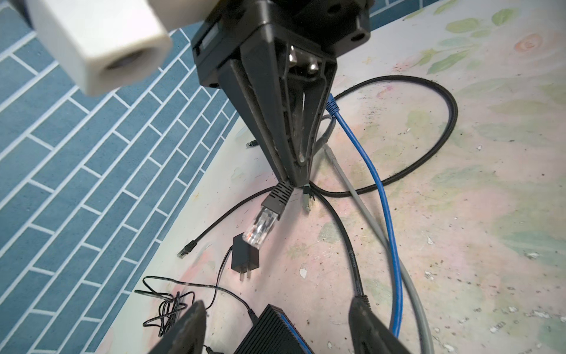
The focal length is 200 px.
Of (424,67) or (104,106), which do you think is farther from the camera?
(104,106)

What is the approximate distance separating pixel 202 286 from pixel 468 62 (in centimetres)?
51.1

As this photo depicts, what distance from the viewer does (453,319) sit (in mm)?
160

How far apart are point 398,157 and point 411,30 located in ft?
0.993

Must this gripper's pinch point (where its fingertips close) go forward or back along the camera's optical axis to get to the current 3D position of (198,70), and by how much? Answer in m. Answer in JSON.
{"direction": "forward", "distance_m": 0.038}

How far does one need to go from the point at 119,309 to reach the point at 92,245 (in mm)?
162

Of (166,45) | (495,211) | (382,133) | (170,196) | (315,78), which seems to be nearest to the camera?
(166,45)

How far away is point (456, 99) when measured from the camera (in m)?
0.260

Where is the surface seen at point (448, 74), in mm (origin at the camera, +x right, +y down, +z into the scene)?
(251, -161, 287)

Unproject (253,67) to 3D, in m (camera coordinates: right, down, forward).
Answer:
(-0.011, -0.059, 0.100)

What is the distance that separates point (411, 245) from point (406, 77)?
0.872 feet

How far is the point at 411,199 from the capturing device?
0.225 m

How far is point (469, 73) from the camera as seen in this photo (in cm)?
26.9

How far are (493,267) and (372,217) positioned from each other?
0.335 feet

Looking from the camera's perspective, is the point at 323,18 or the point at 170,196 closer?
the point at 323,18

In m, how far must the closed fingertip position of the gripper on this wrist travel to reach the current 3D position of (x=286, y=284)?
0.173

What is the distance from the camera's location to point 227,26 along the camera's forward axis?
0.338 ft

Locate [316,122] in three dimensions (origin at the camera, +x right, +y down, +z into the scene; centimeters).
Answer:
(2.8, -4.5, 13.3)

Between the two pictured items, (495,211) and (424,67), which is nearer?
(495,211)

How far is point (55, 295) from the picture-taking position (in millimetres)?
389

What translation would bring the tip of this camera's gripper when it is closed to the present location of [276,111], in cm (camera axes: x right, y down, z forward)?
(0.1, -9.2, 1.3)

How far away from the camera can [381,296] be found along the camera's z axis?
0.634 feet

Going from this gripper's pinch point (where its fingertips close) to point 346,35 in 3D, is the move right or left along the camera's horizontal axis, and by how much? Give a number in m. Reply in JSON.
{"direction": "right", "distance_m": 0.040}

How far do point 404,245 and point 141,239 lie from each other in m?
0.555

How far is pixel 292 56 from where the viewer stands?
0.101 metres

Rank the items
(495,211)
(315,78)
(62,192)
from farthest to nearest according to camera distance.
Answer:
(62,192)
(495,211)
(315,78)

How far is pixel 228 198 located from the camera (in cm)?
43.7
